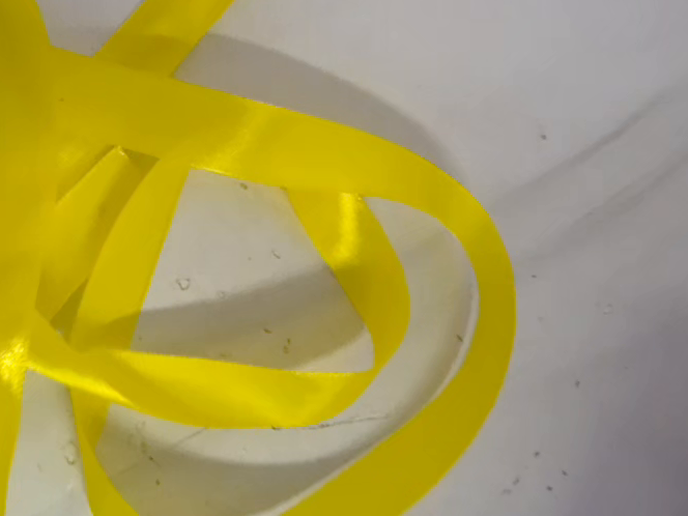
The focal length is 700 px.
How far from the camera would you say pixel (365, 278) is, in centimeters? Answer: I'd estimate 22.6 cm.
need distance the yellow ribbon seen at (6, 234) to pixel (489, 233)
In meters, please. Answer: That's roughly 0.155 m.
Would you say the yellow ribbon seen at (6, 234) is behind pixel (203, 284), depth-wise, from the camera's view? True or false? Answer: false
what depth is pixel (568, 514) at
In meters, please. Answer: Close to 0.275 m.
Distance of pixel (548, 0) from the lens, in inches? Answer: About 10.2 in from the camera.
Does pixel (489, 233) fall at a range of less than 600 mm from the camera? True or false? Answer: true
